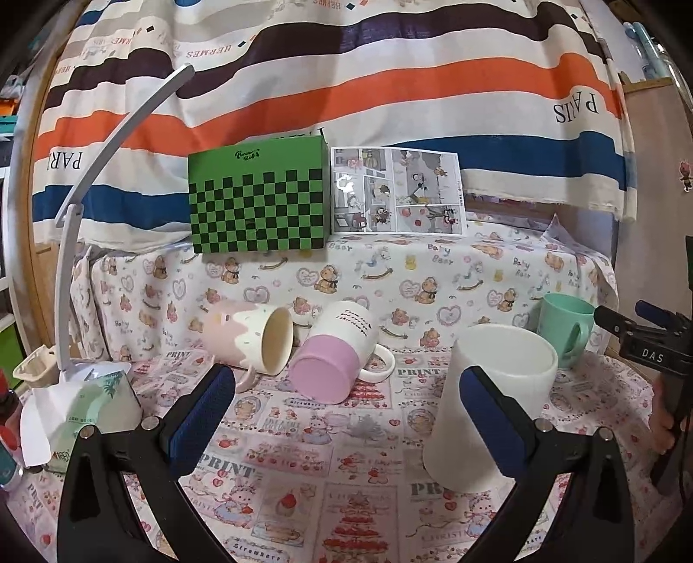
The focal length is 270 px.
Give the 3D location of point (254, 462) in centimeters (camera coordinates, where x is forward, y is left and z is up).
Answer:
(17.6, 7.3, -14.1)

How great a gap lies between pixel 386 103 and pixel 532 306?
0.407 m

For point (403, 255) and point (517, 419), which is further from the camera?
point (403, 255)

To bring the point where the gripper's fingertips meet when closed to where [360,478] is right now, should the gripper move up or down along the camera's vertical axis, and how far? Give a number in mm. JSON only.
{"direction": "down", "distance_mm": 109}

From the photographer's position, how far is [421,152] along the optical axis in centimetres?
40.8

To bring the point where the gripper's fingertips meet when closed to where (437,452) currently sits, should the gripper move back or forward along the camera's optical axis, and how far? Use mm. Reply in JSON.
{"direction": "forward", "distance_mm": 25}

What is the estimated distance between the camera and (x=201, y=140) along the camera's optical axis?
0.322 m

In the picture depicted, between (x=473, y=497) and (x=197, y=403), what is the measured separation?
0.195 metres

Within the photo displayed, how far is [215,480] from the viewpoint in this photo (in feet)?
0.489

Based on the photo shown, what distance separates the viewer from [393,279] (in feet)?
1.093

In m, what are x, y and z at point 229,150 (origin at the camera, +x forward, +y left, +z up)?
(0.260, 0.134, 0.162)

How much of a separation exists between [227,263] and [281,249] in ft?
0.288

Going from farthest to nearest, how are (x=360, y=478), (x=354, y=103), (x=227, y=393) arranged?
(x=354, y=103) > (x=360, y=478) > (x=227, y=393)

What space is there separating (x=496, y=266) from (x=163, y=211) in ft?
1.645

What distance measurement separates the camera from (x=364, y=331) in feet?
0.939

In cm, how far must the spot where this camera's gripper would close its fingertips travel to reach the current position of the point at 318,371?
11.6

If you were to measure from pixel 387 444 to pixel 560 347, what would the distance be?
0.853ft

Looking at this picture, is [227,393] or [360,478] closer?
[227,393]

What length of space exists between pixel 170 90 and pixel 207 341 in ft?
0.959

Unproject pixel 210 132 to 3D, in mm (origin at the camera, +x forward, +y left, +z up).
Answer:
(317, 203, 238)

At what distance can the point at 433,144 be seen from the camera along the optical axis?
1.340 ft

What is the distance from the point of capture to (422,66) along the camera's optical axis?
327 mm

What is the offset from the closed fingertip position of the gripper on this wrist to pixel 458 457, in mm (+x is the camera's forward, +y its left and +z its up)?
(7, -75, -76)

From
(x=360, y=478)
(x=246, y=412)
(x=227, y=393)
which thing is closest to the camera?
(x=227, y=393)

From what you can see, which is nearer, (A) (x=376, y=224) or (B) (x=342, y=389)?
(B) (x=342, y=389)

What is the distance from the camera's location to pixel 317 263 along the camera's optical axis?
1.079ft

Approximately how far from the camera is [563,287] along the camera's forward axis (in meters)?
0.328
